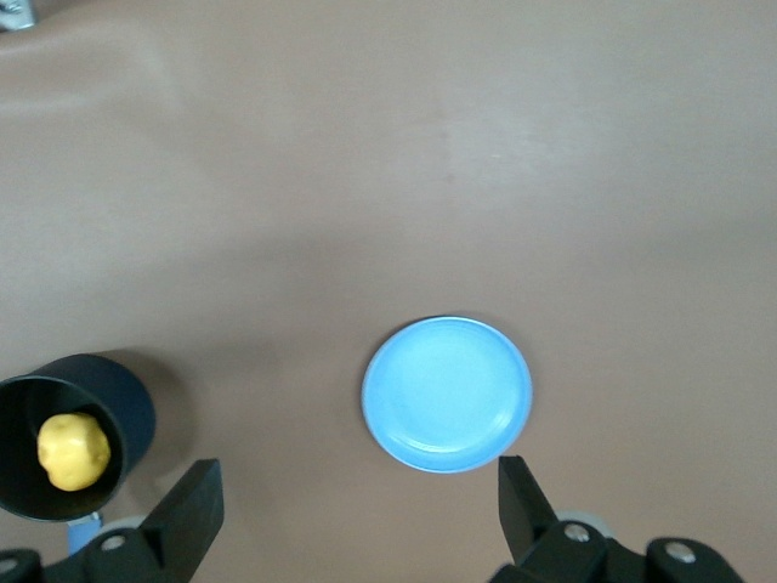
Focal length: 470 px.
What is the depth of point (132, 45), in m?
0.499
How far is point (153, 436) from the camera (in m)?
0.587
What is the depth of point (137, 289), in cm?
55.4
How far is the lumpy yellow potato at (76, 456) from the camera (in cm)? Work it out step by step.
Real size ≈ 9.0 cm
Edge pixels: (56, 416), (90, 484)
Apparent size = √((90 − 56)² + (484 − 416)²) = 76 px
Depth = focal length × real size ÷ apparent size = 470 × 9.0 ÷ 76 = 55.7 cm
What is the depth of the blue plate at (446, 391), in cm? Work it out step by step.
Real size ≈ 20.2 cm
Edge pixels: (362, 394), (531, 394)
Apparent size = 531 − 362 = 169 px
Depth = focal length × real size ÷ apparent size = 470 × 20.2 ÷ 169 = 56.2 cm
